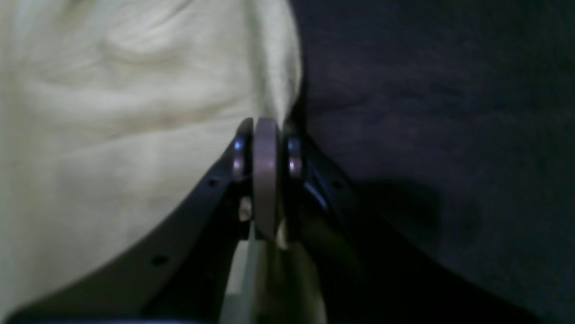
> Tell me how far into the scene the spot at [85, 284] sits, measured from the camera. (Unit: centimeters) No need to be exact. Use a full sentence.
Relative to the camera, the spot at [85, 284] sits at a depth of 5 centimeters.
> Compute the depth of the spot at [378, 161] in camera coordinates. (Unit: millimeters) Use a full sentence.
The camera sees the spot at [378, 161] at a depth of 122 millimeters.
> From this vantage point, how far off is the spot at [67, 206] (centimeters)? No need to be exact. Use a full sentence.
The spot at [67, 206] is at a depth of 14 centimeters.
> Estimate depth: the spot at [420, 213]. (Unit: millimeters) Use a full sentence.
The estimated depth of the spot at [420, 213] from the camera is 120 millimeters.
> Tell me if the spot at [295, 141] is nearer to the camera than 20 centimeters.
yes
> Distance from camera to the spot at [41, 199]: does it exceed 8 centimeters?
yes
